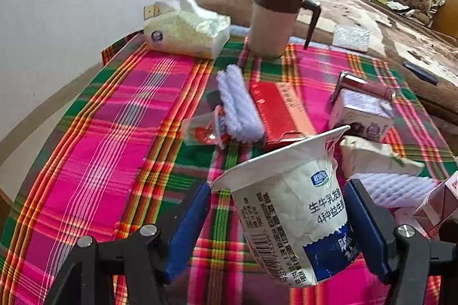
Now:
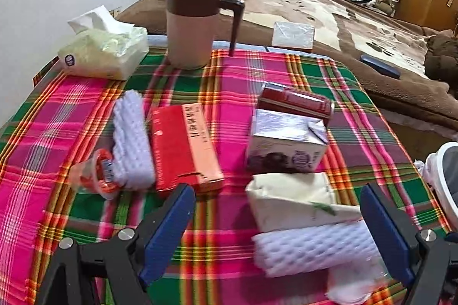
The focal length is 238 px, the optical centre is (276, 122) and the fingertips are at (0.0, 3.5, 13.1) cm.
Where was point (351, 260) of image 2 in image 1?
[412, 204]
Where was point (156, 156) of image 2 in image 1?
[263, 117]
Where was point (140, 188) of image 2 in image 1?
[247, 142]
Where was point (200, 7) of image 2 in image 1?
[285, 5]
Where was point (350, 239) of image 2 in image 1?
[413, 185]
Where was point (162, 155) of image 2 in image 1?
[267, 117]
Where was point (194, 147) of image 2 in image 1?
[293, 114]
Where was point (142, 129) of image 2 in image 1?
[248, 97]
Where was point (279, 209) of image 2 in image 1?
[365, 159]
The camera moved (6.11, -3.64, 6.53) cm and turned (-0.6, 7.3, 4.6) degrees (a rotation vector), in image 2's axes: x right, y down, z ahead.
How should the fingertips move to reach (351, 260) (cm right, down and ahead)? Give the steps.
In image 1: (412, 204)
Lens distortion: too large to triangulate
Depth by eye ≈ 15.2 cm
Right of the camera ≈ 5.8 cm
Down from the camera ≈ 10.5 cm
Offset = (right, down, depth) - fingertips = (5.8, 10.5, 15.2) - (0.0, 3.5, 13.1) = (5.8, 7.0, 2.1) cm
Between the fingers? no
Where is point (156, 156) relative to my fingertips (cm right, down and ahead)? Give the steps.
In image 1: (263, 117)
Lens distortion: too large to triangulate
Depth by eye ≈ 19.8 cm
Right of the camera ≈ -11.1 cm
Down from the camera ≈ 3.1 cm
Offset = (right, down, depth) - fingertips = (-11.1, 3.1, 19.8) - (0.0, 3.5, 13.1) = (-11.1, -0.4, 6.7) cm
Between the fingers? no
